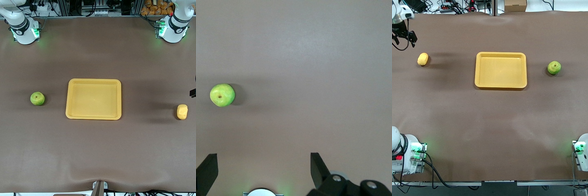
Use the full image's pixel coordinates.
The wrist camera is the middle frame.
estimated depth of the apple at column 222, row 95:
53 cm
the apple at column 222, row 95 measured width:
8 cm
